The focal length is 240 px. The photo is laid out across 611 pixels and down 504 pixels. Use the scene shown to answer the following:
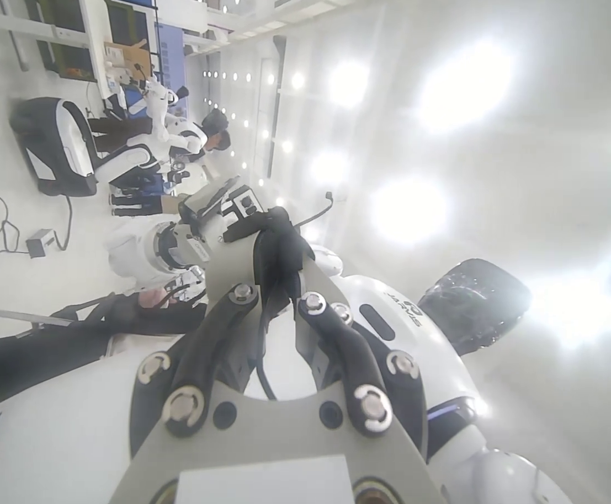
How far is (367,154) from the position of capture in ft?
15.27

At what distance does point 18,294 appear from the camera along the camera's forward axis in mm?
1363

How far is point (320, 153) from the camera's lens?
531.4cm

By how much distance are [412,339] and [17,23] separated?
2.18m

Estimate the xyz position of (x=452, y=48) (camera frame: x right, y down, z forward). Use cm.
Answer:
(209.0, -295.8, 360.5)

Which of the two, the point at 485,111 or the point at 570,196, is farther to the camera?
the point at 485,111

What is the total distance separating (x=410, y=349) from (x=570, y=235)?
415.3cm

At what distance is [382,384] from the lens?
6.8 centimetres

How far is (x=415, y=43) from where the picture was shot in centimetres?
390.6

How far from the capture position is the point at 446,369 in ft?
1.25

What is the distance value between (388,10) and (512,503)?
587.1cm

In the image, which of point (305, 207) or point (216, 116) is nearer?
point (216, 116)

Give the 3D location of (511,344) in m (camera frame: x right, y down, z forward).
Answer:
(2.912, 1.308, 3.895)

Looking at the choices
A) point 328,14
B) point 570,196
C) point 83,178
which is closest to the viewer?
point 83,178

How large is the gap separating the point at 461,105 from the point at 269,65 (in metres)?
4.55

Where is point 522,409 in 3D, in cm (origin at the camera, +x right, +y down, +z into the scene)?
(307.2, 223.6, 396.5)

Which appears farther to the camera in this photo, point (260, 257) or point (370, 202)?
point (370, 202)

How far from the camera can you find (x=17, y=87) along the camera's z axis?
1.42 metres

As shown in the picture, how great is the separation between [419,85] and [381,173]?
56.25 inches

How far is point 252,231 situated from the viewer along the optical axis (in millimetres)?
122

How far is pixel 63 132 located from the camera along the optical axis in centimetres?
145.9

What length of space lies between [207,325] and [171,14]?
711.4 cm

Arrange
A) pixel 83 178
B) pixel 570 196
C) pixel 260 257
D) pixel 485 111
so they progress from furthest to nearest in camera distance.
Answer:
1. pixel 485 111
2. pixel 570 196
3. pixel 83 178
4. pixel 260 257
